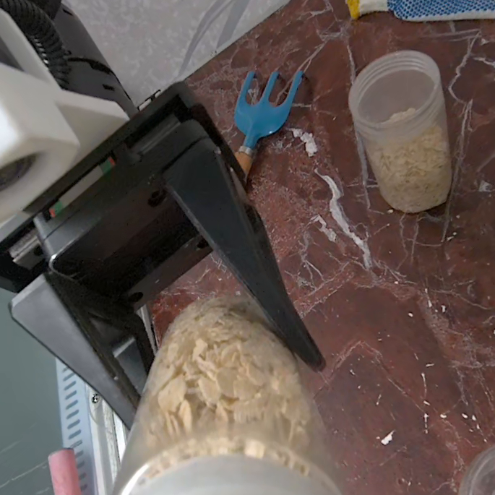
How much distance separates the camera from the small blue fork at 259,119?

556 mm

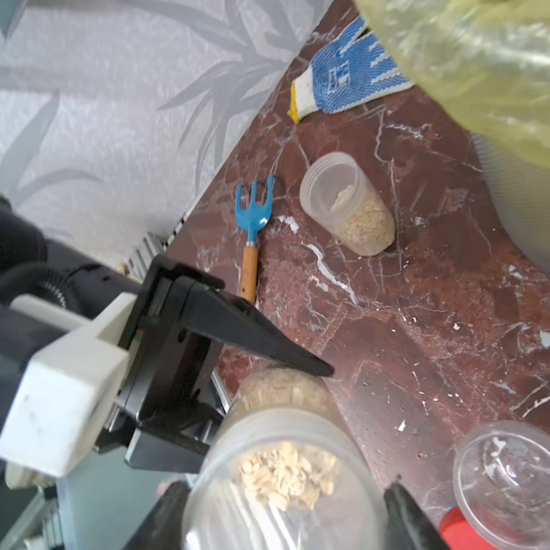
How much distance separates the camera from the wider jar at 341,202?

343 mm

